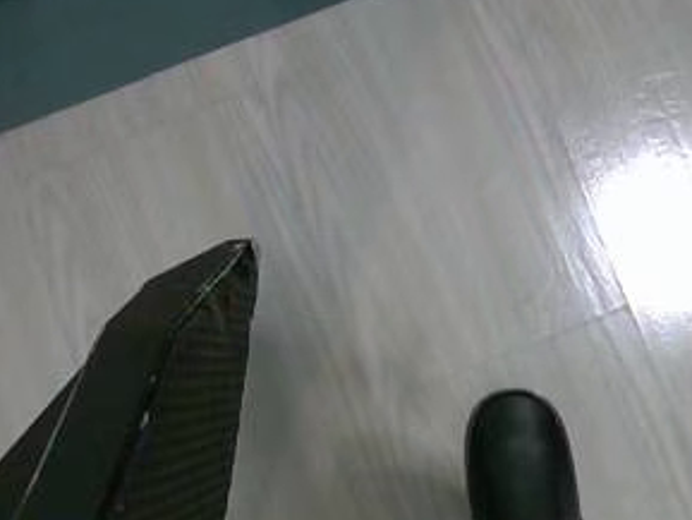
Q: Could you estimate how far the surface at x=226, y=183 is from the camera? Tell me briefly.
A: Depth: 70.8 cm.
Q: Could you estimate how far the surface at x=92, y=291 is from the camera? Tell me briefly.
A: Depth: 72.3 cm.
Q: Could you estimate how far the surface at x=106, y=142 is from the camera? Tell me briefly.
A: Depth: 72.5 cm.
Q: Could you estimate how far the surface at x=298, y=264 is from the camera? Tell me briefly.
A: Depth: 69.6 cm.
